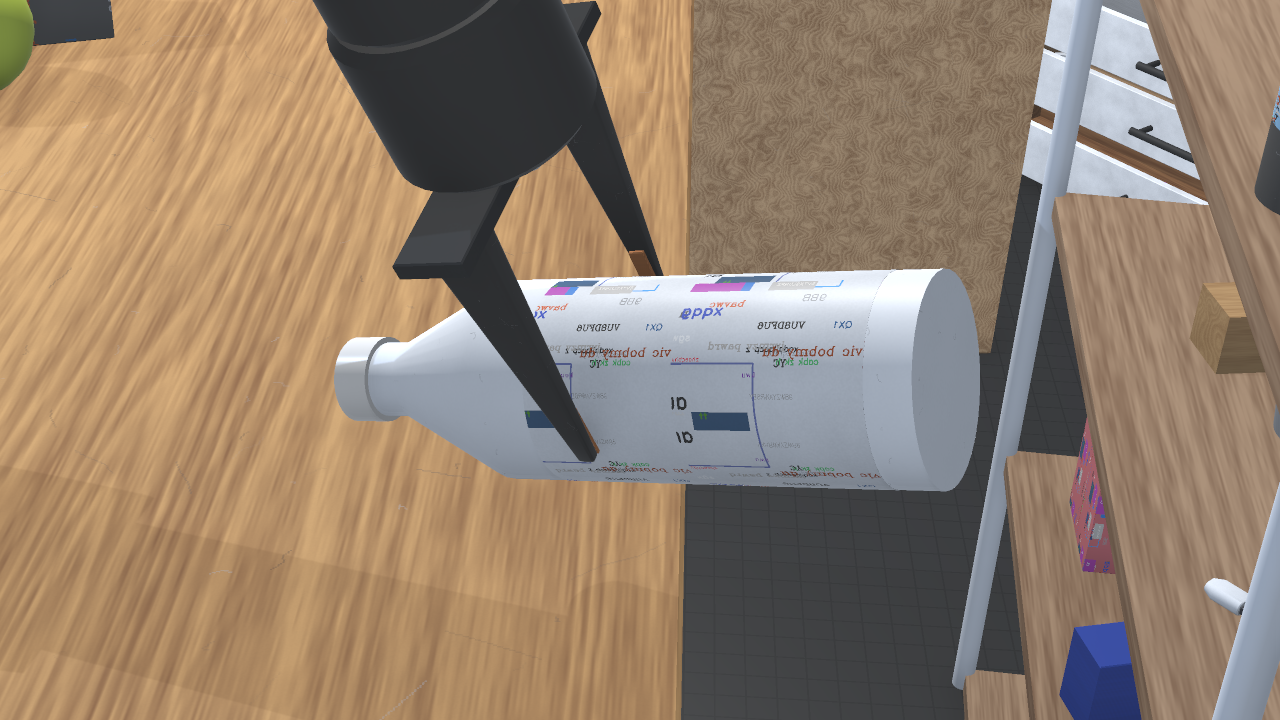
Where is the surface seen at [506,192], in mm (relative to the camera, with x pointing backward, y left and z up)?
(-525, 38, 47)

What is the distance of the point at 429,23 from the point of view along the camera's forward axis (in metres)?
0.484

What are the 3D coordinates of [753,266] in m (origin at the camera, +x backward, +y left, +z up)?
(-2.238, -0.137, 0.113)

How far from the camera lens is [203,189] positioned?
954 mm

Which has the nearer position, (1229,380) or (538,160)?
(538,160)

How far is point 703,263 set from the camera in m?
2.238

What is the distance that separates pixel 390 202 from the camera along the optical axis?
0.952 meters

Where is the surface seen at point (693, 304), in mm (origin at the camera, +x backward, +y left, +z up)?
(-579, -17, 17)

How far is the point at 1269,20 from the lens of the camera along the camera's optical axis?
1143 millimetres

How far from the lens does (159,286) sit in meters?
0.870

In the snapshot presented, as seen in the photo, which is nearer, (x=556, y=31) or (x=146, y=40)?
(x=556, y=31)

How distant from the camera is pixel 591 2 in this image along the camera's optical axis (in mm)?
572

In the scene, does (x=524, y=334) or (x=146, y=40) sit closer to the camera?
(x=524, y=334)

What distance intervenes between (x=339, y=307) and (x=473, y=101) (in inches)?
14.86

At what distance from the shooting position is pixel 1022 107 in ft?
6.946

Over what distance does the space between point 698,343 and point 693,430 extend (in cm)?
2.7

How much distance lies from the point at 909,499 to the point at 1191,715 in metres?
1.049

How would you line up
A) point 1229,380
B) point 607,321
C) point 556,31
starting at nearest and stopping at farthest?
point 556,31
point 607,321
point 1229,380

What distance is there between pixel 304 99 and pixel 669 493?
16.35 inches

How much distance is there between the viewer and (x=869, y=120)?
213.2 cm

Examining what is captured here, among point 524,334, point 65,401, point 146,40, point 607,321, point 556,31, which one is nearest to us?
point 556,31

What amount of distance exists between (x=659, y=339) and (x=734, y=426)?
37mm

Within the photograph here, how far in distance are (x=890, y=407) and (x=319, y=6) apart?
0.197 m
